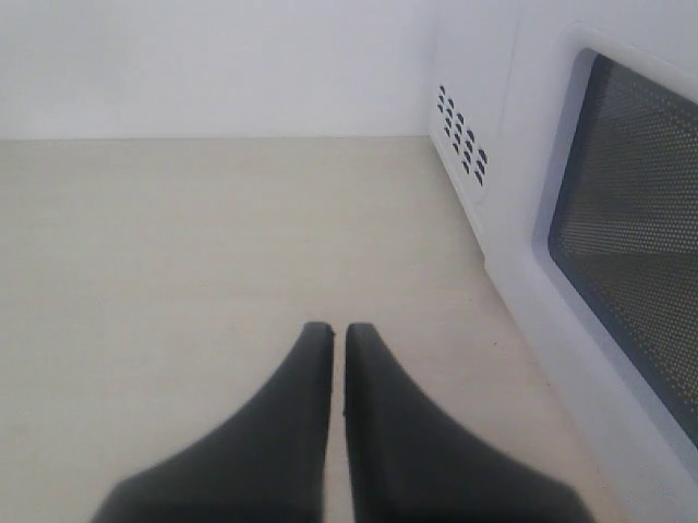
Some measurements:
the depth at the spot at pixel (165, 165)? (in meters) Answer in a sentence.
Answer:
The range from the camera to the spot at pixel (165, 165) is 0.597 meters.
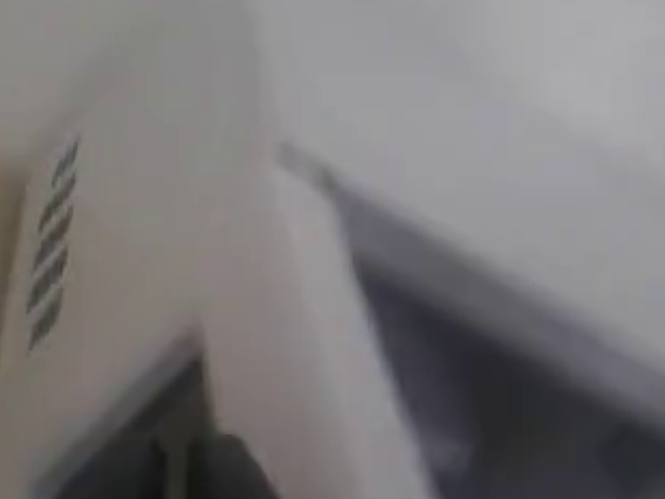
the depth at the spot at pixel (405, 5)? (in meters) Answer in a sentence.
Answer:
The range from the camera to the spot at pixel (405, 5) is 0.659 meters.
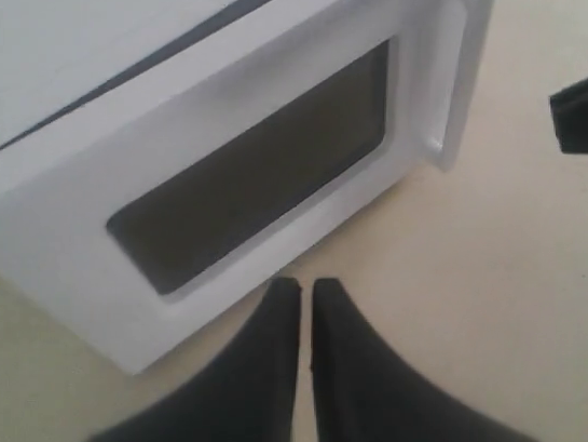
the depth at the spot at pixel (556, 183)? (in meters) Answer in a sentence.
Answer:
The range from the camera to the spot at pixel (556, 183) is 0.508 meters.
